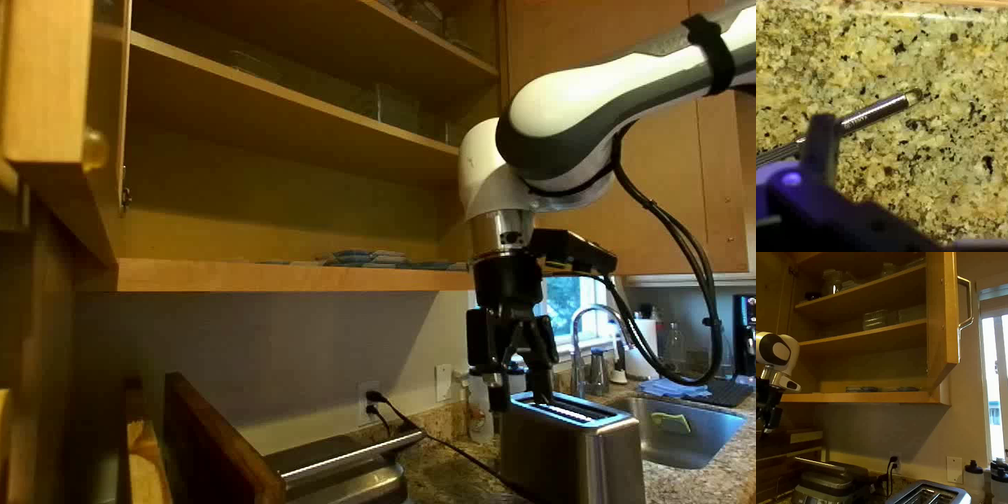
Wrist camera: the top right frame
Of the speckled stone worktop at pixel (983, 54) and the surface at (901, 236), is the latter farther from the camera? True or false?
false
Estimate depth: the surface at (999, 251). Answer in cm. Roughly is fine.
~10 centimetres
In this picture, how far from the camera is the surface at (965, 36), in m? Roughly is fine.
~0.50 metres
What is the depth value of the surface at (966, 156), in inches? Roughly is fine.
~21 inches
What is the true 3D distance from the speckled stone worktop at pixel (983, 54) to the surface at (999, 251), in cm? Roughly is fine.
~43 centimetres
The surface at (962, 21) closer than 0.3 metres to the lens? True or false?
false
